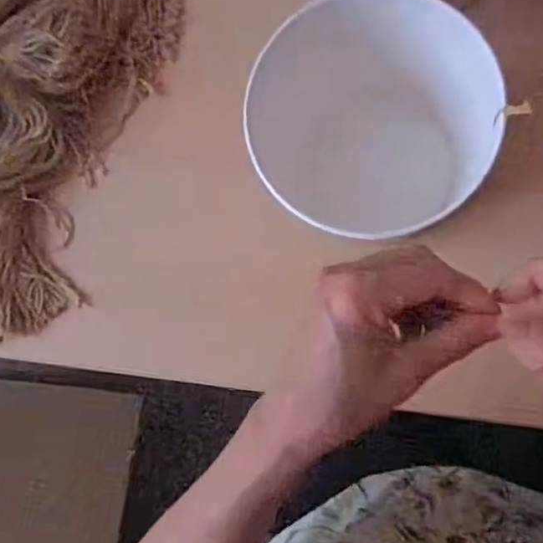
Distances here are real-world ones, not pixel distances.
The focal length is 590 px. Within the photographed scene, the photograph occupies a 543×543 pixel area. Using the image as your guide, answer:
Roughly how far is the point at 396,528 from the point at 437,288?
0.194 metres

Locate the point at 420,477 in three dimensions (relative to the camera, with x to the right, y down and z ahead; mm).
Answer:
(126, 173, 474)

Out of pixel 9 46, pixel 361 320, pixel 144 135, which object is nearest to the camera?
pixel 361 320

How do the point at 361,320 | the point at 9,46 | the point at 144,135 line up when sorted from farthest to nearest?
the point at 144,135 > the point at 9,46 > the point at 361,320

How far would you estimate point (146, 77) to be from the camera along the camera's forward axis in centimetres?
55.3

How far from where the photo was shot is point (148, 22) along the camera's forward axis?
1.779ft

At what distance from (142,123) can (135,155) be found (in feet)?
0.098

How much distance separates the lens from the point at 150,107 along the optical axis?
56.4 centimetres

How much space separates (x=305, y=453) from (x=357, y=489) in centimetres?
21.9

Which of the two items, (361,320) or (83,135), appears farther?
(83,135)

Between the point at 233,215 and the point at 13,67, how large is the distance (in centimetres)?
24.9

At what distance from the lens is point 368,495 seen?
476 millimetres

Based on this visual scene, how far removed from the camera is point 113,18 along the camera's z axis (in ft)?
1.746

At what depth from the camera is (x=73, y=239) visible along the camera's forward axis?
21.64 inches

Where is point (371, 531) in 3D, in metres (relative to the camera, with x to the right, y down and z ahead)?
(0.071, 0.183, 0.399)

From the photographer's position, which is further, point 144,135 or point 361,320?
point 144,135

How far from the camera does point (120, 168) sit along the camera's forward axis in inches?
22.19

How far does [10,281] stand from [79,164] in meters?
0.119

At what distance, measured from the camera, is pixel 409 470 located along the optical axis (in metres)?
0.486

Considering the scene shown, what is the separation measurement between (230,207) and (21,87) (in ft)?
0.755

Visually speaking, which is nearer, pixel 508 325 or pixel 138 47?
pixel 508 325

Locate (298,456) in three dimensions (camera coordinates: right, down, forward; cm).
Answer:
(1.5, 9.5, 29.6)

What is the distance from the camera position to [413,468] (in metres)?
0.486
